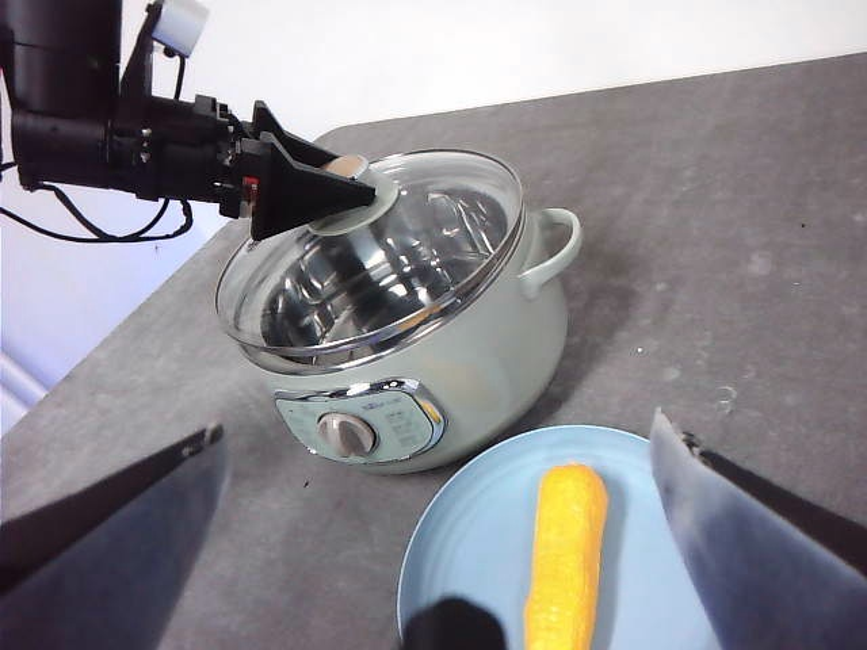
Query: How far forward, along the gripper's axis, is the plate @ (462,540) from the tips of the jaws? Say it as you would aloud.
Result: Twenty-one centimetres
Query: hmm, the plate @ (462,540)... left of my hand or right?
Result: Right
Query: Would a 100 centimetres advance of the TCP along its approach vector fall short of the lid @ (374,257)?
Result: No
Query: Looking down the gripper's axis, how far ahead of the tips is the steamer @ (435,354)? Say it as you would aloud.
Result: Twenty-three centimetres
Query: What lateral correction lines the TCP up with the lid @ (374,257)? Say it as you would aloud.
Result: Six centimetres to the left
